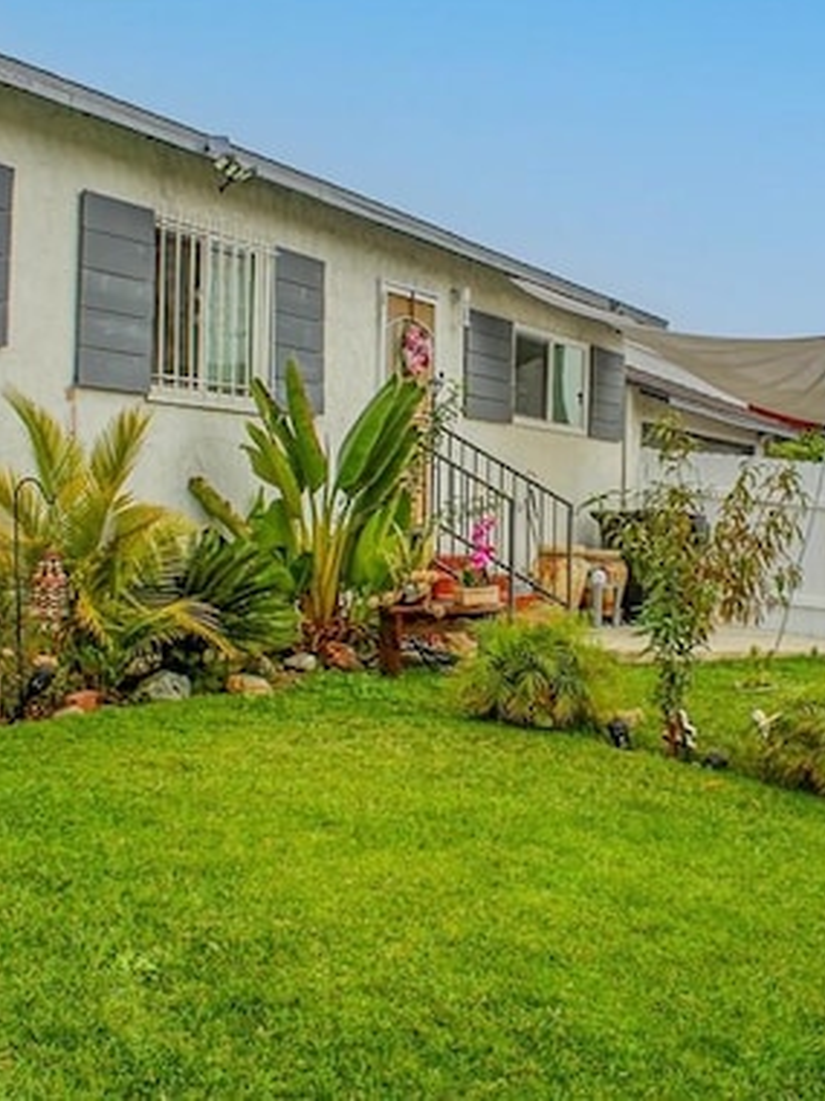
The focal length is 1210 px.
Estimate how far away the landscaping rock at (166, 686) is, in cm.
757.4
